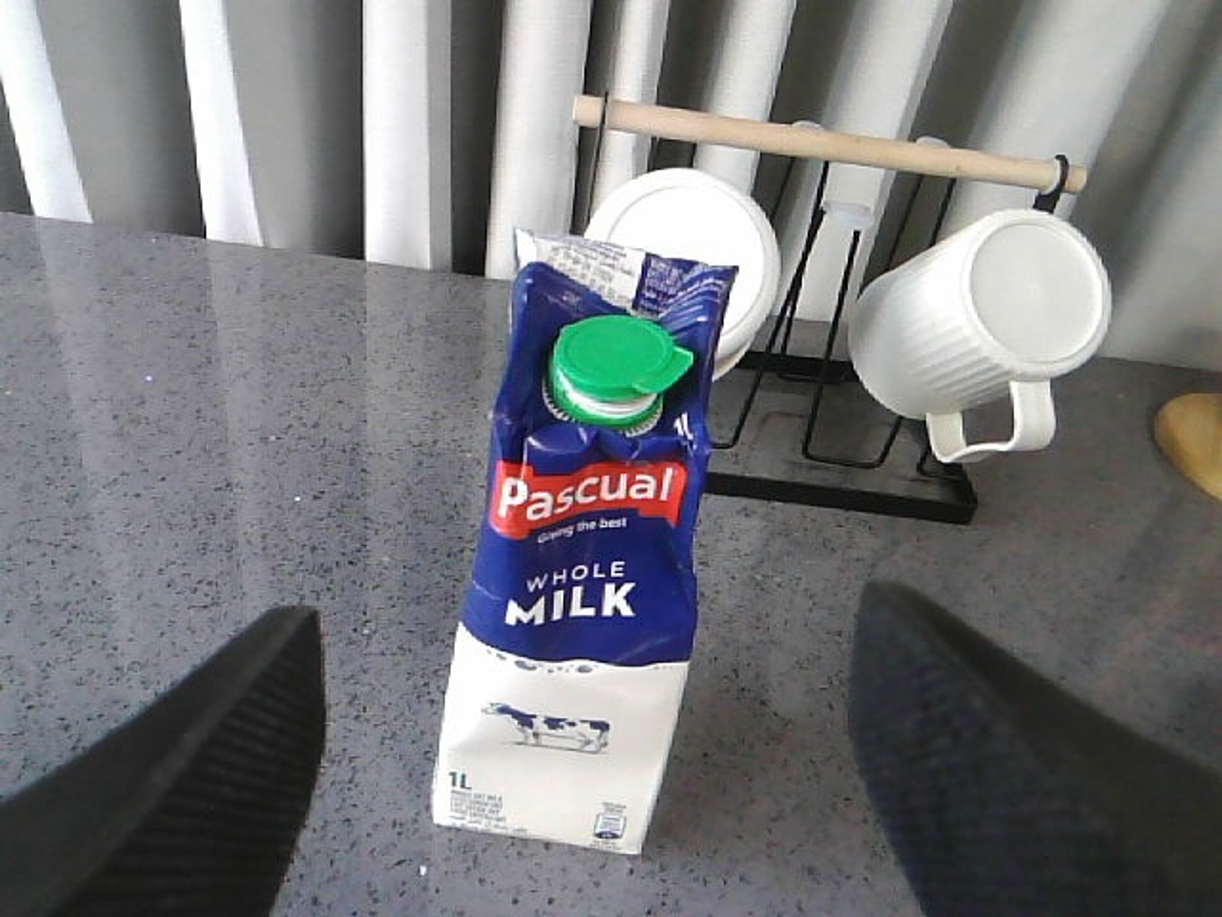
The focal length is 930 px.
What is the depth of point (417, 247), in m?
0.639
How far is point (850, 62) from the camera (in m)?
0.555
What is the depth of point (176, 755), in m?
0.074
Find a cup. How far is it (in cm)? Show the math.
Pixel: (1003, 306)
Opposite edges: (887, 406), (1105, 277)
Apparent size = √((1105 − 887)² + (406 − 277)²) = 253 px
True size ≈ 11.3 cm
Depth = focal length × true size ÷ apparent size = 930 × 11.3 ÷ 253 = 41.5 cm
